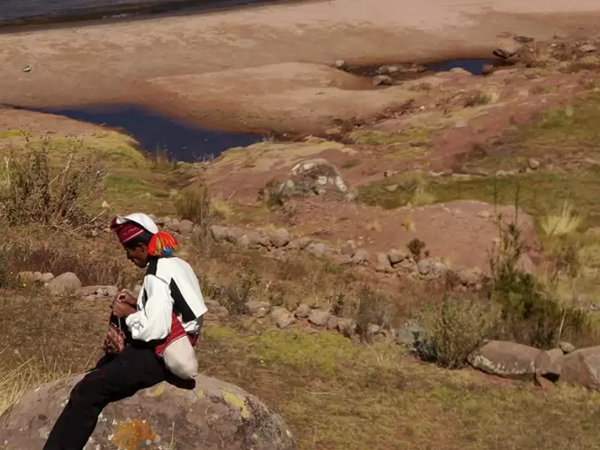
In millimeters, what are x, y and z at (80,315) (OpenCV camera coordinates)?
(-2211, 909, 11657)

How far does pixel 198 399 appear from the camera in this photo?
683cm

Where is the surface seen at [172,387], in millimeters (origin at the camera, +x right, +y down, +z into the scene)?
(-750, 953, 6817)

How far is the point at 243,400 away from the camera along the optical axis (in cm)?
700

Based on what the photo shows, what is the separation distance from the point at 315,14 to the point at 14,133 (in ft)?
37.3

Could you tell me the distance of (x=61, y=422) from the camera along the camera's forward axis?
21.6 ft

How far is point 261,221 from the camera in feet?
59.3

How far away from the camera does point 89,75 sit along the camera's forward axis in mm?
27887

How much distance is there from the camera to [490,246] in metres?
15.9

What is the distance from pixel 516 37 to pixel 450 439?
840 inches

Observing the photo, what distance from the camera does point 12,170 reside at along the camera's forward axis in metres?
17.1

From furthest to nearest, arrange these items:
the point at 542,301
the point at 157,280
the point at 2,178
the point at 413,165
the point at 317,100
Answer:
the point at 317,100
the point at 413,165
the point at 2,178
the point at 542,301
the point at 157,280

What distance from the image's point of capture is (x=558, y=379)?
1128cm

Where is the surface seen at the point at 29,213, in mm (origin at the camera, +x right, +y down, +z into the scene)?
(-3612, -159, 15458)

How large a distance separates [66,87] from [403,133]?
8944 millimetres

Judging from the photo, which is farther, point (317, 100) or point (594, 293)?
point (317, 100)

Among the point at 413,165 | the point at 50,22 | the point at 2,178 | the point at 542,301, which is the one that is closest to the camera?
the point at 542,301

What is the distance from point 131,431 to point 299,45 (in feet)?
77.4

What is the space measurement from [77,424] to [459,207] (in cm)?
1104

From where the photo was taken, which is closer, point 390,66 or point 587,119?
point 587,119

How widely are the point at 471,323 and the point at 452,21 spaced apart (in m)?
20.6

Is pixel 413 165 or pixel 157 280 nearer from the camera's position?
pixel 157 280

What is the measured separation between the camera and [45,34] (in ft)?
101
